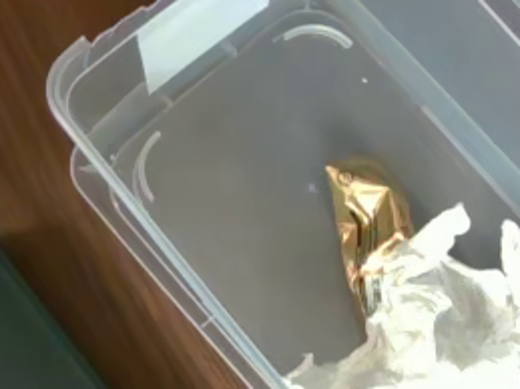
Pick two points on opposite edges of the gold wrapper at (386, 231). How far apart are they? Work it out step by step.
Physical span ~ 3.7 cm
Opposite edges: (341, 240), (412, 227)
Span in pixels = sqrt((412 - 341)**2 + (240 - 227)**2) = 72 px
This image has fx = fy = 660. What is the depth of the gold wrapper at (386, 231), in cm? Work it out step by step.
Distance = focal length * physical span / span in pixels = 660 * 3.7 / 72 = 33.9 cm
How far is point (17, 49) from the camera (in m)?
0.363
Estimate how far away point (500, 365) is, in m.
0.306
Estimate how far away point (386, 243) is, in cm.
32.6
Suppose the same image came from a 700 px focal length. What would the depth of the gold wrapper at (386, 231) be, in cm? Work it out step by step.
Distance = focal length * physical span / span in pixels = 700 * 3.7 / 72 = 36.0 cm
